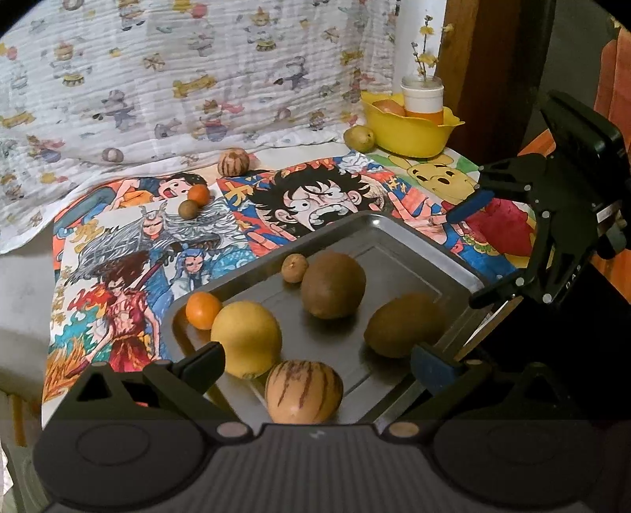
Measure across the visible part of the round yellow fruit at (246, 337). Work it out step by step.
True size: about 5.7 cm
Endpoints: (231, 303), (263, 373)
Size in pixels = sqrt((263 - 231)^2 + (373 - 303)^2) = 77 px
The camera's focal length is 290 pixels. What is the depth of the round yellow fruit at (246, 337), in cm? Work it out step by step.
Depth = focal length * true size / size in pixels = 290 * 5.7 / 77 = 21.5 cm
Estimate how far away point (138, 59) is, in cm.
27.5
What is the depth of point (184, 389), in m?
0.078
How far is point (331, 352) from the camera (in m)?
0.247
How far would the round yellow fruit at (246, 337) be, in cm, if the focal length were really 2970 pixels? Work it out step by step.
Depth = focal length * true size / size in pixels = 2970 * 5.7 / 77 = 219.9 cm
